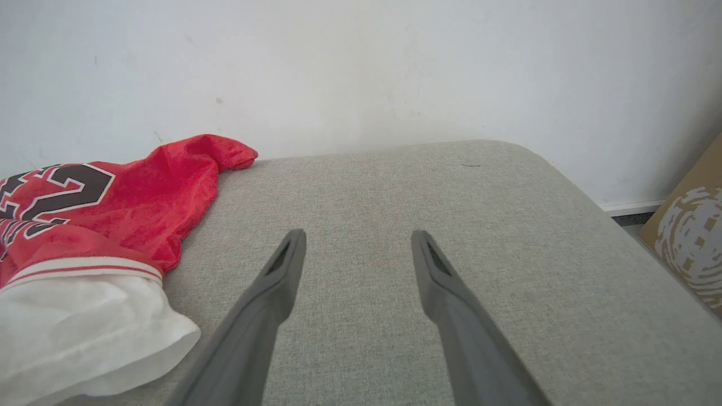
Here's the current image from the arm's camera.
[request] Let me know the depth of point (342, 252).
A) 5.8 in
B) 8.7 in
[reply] B) 8.7 in
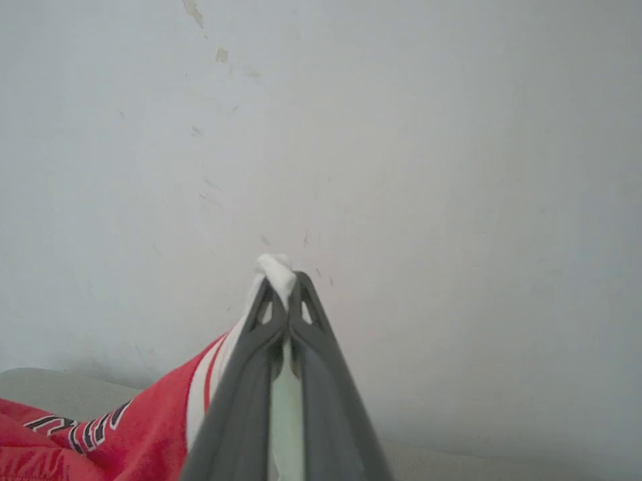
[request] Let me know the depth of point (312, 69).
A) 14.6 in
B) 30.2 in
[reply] A) 14.6 in
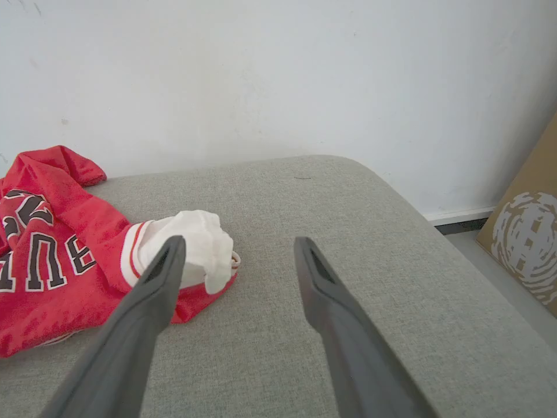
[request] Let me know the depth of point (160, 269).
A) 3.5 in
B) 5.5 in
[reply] A) 3.5 in
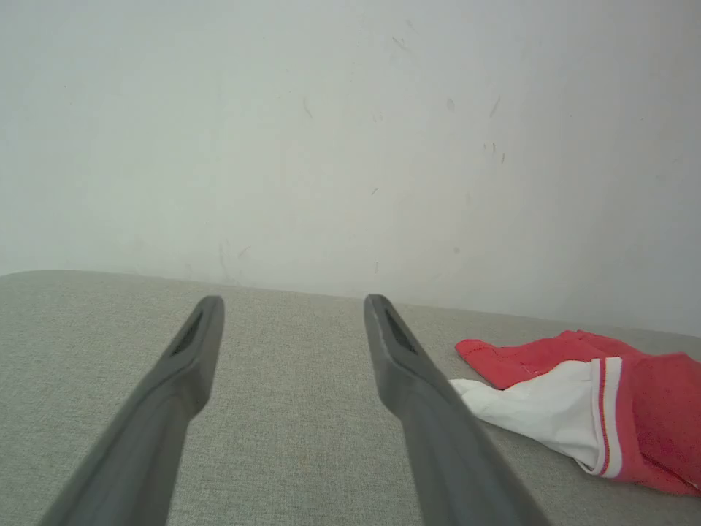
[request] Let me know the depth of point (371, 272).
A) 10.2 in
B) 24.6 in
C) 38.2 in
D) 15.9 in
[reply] B) 24.6 in
